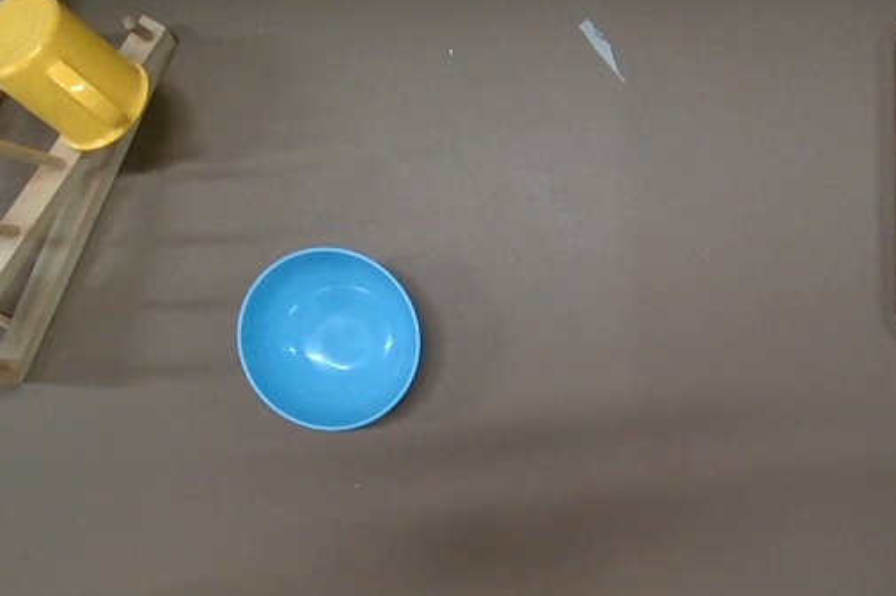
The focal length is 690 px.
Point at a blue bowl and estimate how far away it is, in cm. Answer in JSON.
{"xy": [325, 320], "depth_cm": 53.9}
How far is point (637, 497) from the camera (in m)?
0.58
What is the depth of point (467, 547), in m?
0.58
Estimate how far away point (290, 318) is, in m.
0.53
